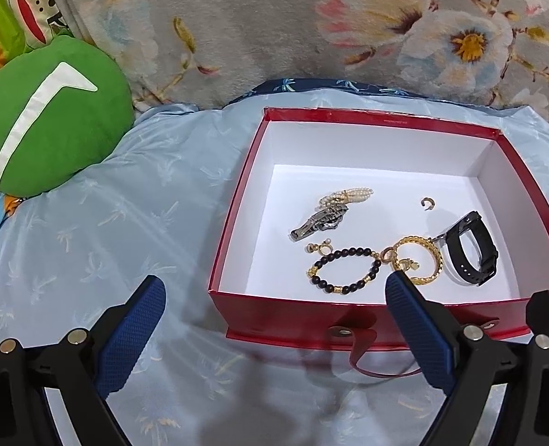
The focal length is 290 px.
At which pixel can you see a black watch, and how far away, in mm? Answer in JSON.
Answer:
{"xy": [471, 249], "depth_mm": 283}

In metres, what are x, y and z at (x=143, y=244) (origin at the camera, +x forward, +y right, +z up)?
(0.322, -0.158, -0.028)

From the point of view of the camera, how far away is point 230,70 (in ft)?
1.453

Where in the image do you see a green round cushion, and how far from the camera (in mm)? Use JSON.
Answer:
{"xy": [45, 123], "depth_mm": 362}

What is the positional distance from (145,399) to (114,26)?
56.2 cm

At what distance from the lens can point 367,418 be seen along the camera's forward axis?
0.621ft

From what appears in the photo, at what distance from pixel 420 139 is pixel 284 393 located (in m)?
0.330

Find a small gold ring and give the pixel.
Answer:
[427,203]

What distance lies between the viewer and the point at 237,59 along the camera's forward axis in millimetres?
423

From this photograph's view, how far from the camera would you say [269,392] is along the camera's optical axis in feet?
0.698

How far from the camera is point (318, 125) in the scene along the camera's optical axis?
34.0cm

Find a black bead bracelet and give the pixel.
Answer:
(343, 270)

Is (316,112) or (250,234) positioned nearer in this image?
(250,234)

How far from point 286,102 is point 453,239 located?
312mm

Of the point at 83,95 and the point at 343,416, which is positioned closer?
the point at 343,416

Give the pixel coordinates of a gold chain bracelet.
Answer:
(424,261)

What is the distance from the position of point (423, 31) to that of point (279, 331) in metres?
0.459

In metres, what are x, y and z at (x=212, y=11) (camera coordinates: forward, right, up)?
(0.343, -0.097, 0.321)

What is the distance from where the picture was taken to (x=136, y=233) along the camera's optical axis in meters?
0.333

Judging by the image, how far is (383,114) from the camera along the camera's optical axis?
312mm

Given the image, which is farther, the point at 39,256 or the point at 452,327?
the point at 39,256

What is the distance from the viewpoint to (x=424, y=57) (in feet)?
1.208

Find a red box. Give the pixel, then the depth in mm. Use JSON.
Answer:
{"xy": [273, 302], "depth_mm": 176}
